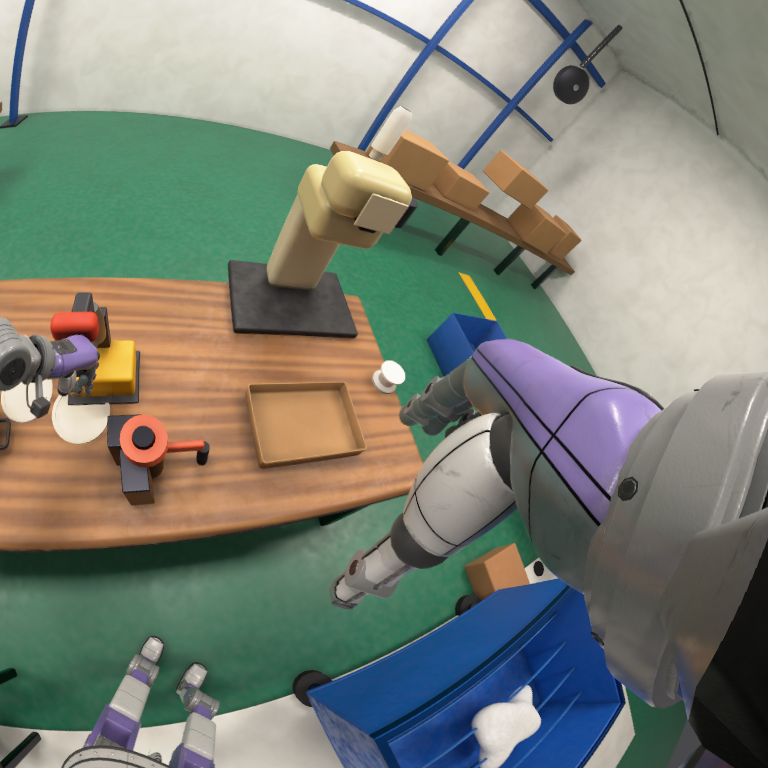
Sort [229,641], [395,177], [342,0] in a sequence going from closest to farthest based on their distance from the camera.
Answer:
[395,177] < [229,641] < [342,0]

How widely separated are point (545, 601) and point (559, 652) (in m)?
0.537

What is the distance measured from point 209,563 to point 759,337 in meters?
6.137

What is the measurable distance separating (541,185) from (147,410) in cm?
412.2

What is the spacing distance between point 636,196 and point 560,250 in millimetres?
1767

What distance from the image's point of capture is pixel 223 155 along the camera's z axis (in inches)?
111.88

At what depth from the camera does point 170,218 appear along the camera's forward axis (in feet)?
6.711

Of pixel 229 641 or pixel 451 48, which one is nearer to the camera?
pixel 229 641

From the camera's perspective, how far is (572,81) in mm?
2715

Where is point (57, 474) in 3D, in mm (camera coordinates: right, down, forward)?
(-729, 202, 509)

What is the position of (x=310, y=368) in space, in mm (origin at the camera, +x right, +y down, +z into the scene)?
(-227, -48, 1054)

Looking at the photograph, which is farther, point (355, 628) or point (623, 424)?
point (355, 628)

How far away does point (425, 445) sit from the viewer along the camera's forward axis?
2.190 meters

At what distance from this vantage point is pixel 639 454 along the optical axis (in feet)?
0.148

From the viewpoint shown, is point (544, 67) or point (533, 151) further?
point (533, 151)

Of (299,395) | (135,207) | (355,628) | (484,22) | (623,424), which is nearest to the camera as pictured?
(623,424)

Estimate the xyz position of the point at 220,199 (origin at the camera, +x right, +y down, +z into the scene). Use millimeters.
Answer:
(-1396, -1575, 2439)

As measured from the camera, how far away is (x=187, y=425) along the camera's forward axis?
2.484 feet

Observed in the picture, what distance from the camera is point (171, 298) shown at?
2.968ft

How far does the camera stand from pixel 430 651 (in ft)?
3.464

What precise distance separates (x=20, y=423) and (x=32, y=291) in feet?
1.441

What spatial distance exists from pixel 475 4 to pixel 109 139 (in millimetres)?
4755

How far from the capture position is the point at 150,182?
6.941ft
